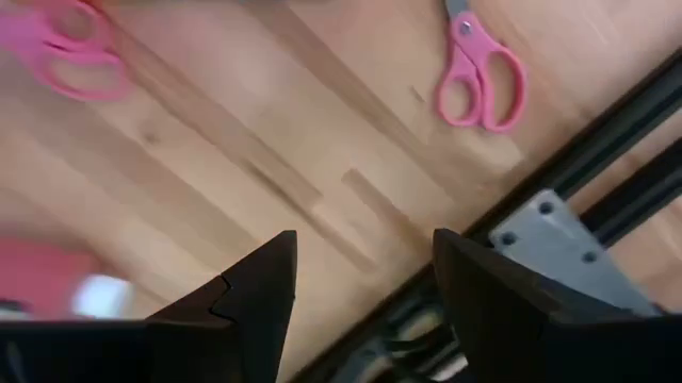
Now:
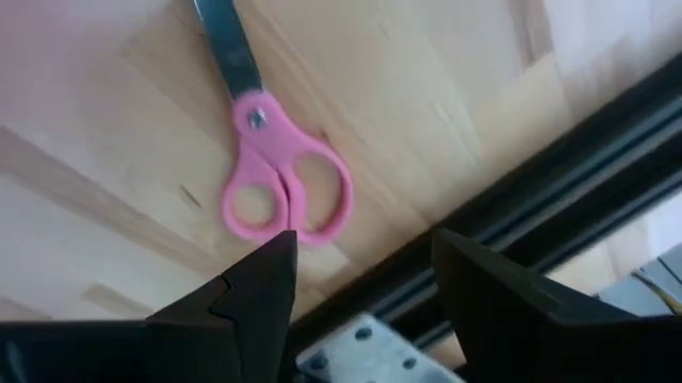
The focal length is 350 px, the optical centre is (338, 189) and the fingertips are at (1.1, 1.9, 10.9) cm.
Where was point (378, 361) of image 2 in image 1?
[561, 243]
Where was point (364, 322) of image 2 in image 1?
[547, 197]
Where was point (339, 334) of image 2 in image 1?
[525, 206]
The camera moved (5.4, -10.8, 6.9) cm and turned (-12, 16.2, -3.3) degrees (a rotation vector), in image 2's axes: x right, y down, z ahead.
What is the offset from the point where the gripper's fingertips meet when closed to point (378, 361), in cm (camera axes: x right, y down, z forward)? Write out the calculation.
Same point in image 1: (561, 243)
Lens distortion: small
Without the rotation = (561, 243) rotated by (12, -16.2, 3.3) degrees = (438, 175)
Shift in y = 175 - 361 = -186 px
Pixels from centre = 175 - 189 = -14 px
Depth = (focal length * move down - pixels from centre * move ahead) / shift = (350 * (-10.8) - (-14) * 6.9) / (-186) = (-3780 - (-96.6)) / (-186) = -3683.4 / (-186) = 19.8 cm
Right of the camera = (x - centre x) * depth / focal length = (378 - 338) * 19.8 / 350 = 2.3 cm
Down from the camera = (y - centre y) * depth / focal length = (361 - 189) * 19.8 / 350 = 9.7 cm
From the fingertips = (right, down, depth) - fingertips = (2.3, 9.7, 19.8) - (1.1, 1.9, 10.9) = (1.2, 7.8, 8.9) cm
Between the fingers? no
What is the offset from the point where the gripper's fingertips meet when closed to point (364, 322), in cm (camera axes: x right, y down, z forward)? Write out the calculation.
Same point in image 1: (547, 197)
Lens distortion: small
Without the rotation = (547, 197) rotated by (12, -16.2, 3.3) degrees = (432, 134)
Shift in y = 134 - 322 = -188 px
Pixels from centre = 134 - 189 = -55 px
Depth = (focal length * move down - pixels from centre * move ahead) / shift = (350 * (-10.8) - (-55) * 6.9) / (-188) = (-3780 - (-379.5)) / (-188) = -3400.5 / (-188) = 18.1 cm
Right of the camera = (x - centre x) * depth / focal length = (364 - 338) * 18.1 / 350 = 1.3 cm
Down from the camera = (y - centre y) * depth / focal length = (322 - 189) * 18.1 / 350 = 6.9 cm
From the fingertips = (right, down, depth) - fingertips = (1.3, 6.9, 18.1) - (1.1, 1.9, 10.9) = (0.2, 5.0, 7.2) cm
Between the fingers? no
